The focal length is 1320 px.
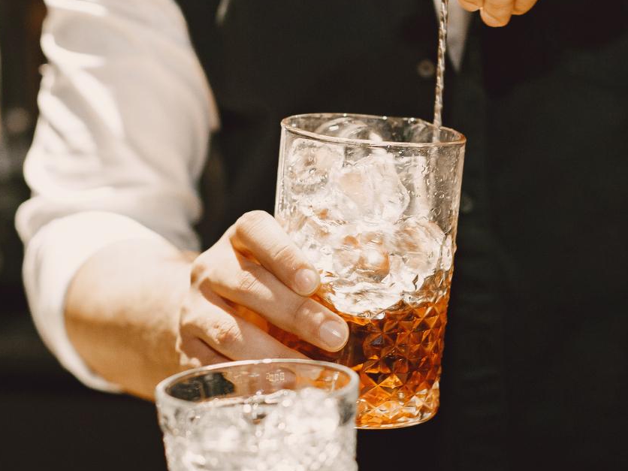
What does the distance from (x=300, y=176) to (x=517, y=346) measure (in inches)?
24.2

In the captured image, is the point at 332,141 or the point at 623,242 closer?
the point at 332,141

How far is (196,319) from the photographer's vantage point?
97cm

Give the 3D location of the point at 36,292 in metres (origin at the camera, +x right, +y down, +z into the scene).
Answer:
(-0.29, 0.06, 1.41)

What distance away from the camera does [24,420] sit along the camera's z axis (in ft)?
7.94

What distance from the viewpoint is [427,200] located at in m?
0.89

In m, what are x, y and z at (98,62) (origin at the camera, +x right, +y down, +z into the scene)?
(-0.23, -0.18, 1.41)

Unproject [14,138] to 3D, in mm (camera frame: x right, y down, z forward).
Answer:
(-592, -192, 2629)

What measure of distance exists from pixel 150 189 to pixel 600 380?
0.53 meters

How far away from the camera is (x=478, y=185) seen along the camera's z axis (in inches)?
54.5

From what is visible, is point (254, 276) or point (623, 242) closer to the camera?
point (254, 276)

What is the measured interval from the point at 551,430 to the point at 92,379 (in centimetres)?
50

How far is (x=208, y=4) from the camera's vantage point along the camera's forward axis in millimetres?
1427

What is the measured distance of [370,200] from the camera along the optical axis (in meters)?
0.88

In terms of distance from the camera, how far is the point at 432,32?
138 cm

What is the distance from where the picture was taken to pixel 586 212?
142cm

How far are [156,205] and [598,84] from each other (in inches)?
19.5

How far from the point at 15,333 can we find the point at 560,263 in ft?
4.36

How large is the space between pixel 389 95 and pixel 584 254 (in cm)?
27

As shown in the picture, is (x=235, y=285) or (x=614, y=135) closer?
(x=235, y=285)

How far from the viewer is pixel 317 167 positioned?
88 centimetres
